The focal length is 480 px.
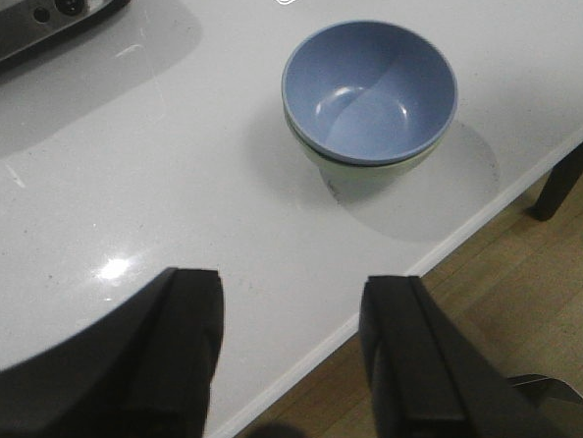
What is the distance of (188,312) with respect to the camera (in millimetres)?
101

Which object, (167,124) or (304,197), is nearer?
(304,197)

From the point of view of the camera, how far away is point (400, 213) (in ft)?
1.277

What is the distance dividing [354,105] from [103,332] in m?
0.364

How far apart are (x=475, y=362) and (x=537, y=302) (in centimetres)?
117.3

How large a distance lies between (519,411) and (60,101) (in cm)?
49.7

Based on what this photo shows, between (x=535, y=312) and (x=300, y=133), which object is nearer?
(x=300, y=133)

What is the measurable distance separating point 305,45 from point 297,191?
11.8 centimetres

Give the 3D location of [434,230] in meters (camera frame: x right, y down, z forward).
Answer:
(0.112, 0.009, 0.381)

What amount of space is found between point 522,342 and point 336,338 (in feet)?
2.935

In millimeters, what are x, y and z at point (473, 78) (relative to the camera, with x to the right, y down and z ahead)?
(171, -132, 450)

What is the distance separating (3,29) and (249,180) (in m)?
0.280

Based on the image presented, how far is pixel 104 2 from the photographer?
1.614 feet

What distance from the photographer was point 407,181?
0.403 metres

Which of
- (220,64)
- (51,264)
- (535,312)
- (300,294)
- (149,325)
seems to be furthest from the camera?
(535,312)

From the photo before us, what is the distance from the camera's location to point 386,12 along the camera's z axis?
0.501 meters

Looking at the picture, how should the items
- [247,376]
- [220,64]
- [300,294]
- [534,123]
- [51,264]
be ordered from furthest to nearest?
[220,64] > [534,123] > [51,264] > [300,294] > [247,376]

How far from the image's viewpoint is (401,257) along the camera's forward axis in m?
0.372

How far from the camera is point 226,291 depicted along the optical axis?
0.370m

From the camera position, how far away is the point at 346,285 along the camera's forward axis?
365mm

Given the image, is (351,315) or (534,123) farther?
(534,123)

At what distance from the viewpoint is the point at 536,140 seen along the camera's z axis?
16.24 inches

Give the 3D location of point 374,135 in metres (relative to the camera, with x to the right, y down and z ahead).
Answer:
(0.070, -0.071, 0.406)
